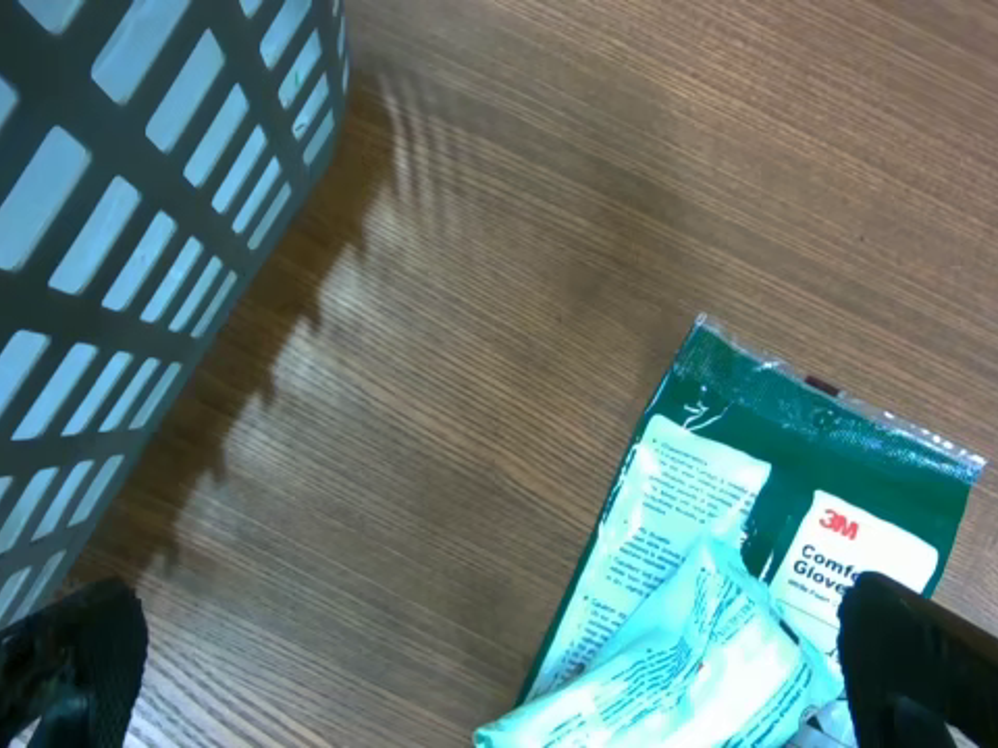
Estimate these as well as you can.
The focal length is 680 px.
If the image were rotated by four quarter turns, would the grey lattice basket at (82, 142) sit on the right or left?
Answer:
left
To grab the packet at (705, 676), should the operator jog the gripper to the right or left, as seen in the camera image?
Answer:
right
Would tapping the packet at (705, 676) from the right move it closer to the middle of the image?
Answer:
yes
